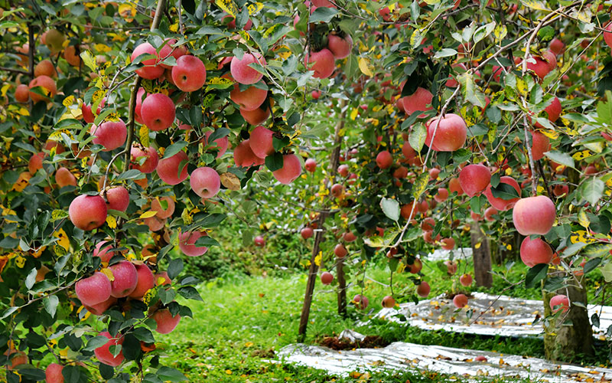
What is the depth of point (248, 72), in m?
3.884
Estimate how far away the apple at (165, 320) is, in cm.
411.0
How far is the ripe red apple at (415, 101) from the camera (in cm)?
422.1
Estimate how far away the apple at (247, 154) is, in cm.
414.7
